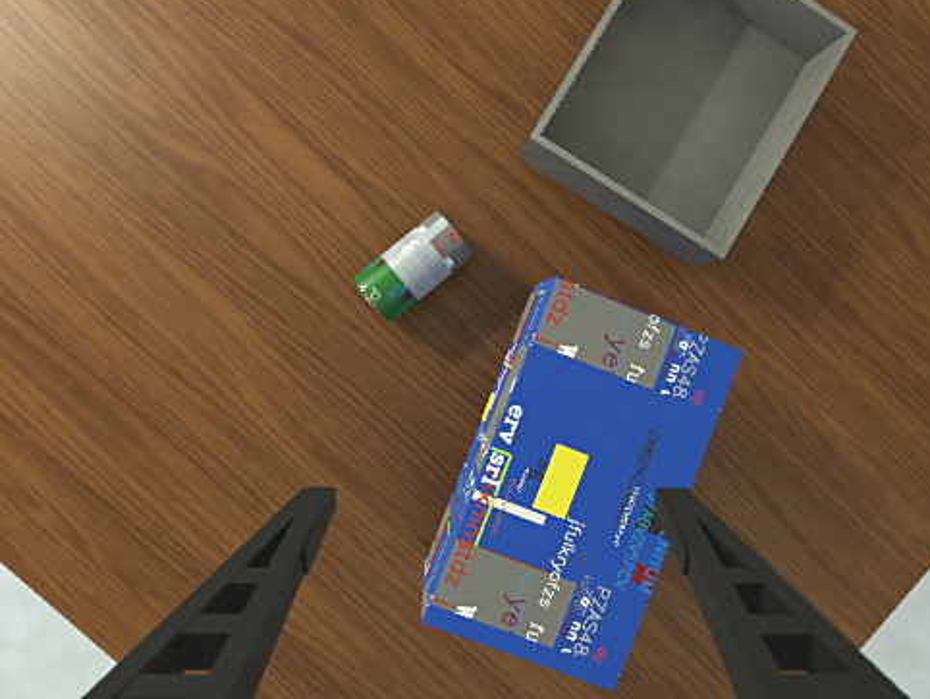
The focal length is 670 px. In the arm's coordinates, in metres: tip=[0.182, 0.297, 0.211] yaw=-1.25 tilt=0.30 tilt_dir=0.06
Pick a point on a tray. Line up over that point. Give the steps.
Tray: pixel (689, 99)
Where the gripper would land: (457, 378)
Gap right in the image ≈ 0.142 m
Gap up in the image ≈ 0.171 m
Image right, in the arm's axes = (cos(yaw), sin(yaw)) = (cos(-1.25), sin(-1.25)) = (0.315, -0.949)
Image up, in the arm's axes = (-sin(yaw), cos(yaw)) = (0.949, 0.315)
Move = gap right × image right + gap up × image up = 0.142 × (0.315, -0.949) + 0.171 × (0.949, 0.315) = (0.207, -0.081) m
New position = tip + move = (0.182, 0.297) + (0.207, -0.081) = (0.389, 0.216) m
Length of the move = √(0.207² + (-0.081)²) = 0.222 m
Already lined up (within 0.02 m)? 0.222 ≥ 0.02, so no
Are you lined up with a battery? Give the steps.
Battery: pixel (413, 267)
Where the gripper would land: (457, 378)
Gap right in the image ≈ -0.024 m
Gap up in the image ≈ 0.063 m
Image right, in the arm's axes = (cos(yaw), sin(yaw)) = (cos(-1.25), sin(-1.25)) = (0.315, -0.949)
Image up, in the arm's axes = (-sin(yaw), cos(yaw)) = (0.949, 0.315)
Move = gap right × image right + gap up × image up = -0.024 × (0.315, -0.949) + 0.063 × (0.949, 0.315) = (0.052, 0.043) m
New position = tip + move = (0.182, 0.297) + (0.052, 0.043) = (0.234, 0.340) m
Length of the move = √(0.052² + 0.043²) = 0.067 m
Lined up (within 0.02 m)? 0.067 ≥ 0.02, so no
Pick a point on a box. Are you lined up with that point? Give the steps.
Box: pixel (574, 481)
Where the gripper would land: (457, 378)
Gap right in the image ≈ 0.055 m
Gap up in the image ≈ -0.045 m
Image right, in the arm's axes = (cos(yaw), sin(yaw)) = (cos(-1.25), sin(-1.25)) = (0.315, -0.949)
Image up, in the arm's axes = (-sin(yaw), cos(yaw)) = (0.949, 0.315)
Move = gap right × image right + gap up × image up = 0.055 × (0.315, -0.949) + (-0.045) × (0.949, 0.315) = (-0.025, -0.066) m
New position = tip + move = (0.182, 0.297) + (-0.025, -0.066) = (0.157, 0.231) m
Length of the move = √((-0.025)² + (-0.066)²) = 0.071 m
Lined up (within 0.02 m)? 0.071 ≥ 0.02, so no
